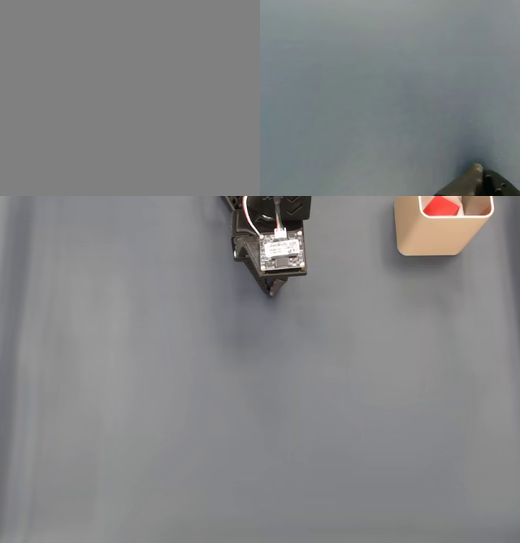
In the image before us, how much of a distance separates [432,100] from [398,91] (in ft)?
0.080

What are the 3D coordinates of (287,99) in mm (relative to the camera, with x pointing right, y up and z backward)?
(-69, 0, -185)

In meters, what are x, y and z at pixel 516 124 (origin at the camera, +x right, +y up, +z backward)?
(0.077, -0.016, -0.133)

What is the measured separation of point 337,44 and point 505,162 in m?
0.138

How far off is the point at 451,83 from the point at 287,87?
116 mm

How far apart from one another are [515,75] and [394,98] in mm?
80

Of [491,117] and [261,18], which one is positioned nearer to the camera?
[491,117]

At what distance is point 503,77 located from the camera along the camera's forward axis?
138 mm

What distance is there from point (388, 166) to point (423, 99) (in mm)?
47

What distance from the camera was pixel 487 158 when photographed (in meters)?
0.136

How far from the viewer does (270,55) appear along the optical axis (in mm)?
194

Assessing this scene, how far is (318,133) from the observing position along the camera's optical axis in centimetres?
17.3

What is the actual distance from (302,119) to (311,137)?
0.014 meters

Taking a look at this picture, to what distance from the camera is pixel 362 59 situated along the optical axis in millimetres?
171

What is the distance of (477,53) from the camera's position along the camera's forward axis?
14.5 cm

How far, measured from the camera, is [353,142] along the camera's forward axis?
164mm

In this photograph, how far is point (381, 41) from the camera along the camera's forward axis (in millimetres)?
168

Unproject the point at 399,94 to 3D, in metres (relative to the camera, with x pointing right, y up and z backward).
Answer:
(0.007, 0.002, -0.159)

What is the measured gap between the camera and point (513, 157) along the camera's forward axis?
0.132 metres
